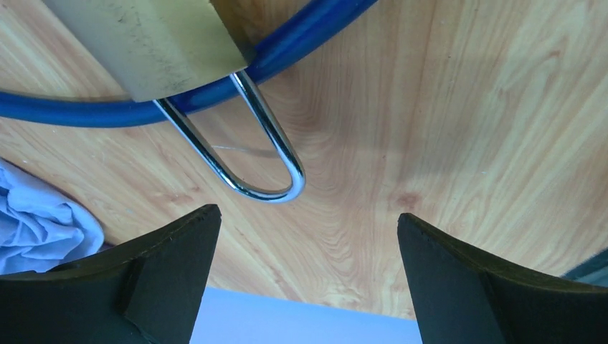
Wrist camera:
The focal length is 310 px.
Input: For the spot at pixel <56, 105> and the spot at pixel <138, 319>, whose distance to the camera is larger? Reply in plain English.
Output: The spot at pixel <56, 105> is the farther one.
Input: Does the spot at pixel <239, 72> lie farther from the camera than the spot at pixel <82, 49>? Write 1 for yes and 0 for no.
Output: 0
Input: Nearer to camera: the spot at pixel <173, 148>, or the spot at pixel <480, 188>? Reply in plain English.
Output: The spot at pixel <480, 188> is closer to the camera.
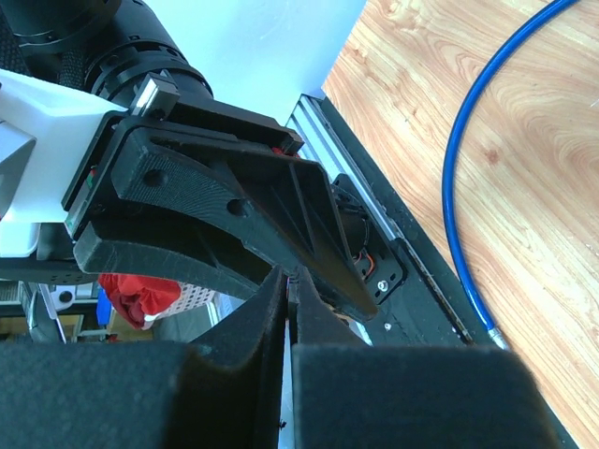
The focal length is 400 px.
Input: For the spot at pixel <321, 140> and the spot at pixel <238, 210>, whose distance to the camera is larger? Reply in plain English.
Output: The spot at pixel <321, 140> is the farther one.
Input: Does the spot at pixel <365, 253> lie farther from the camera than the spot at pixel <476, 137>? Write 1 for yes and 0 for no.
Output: 1
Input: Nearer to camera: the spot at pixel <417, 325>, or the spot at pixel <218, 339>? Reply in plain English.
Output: The spot at pixel <218, 339> is closer to the camera.
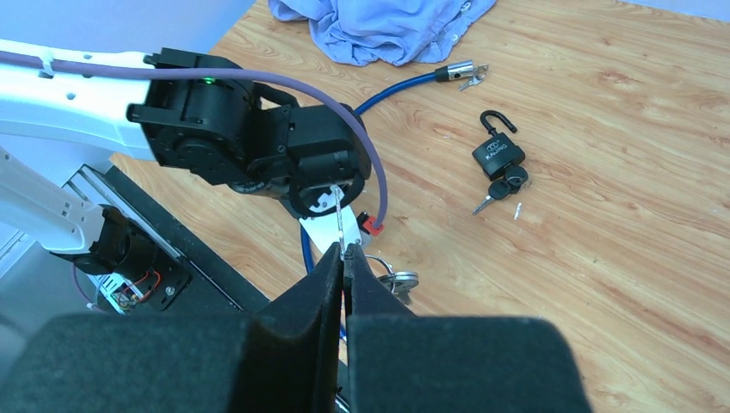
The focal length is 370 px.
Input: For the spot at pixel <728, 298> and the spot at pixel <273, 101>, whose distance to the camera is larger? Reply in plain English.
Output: The spot at pixel <728, 298> is the farther one.
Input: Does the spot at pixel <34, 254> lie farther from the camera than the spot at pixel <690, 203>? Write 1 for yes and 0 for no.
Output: 1
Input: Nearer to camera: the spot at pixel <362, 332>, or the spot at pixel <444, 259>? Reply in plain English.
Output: The spot at pixel <362, 332> is closer to the camera.
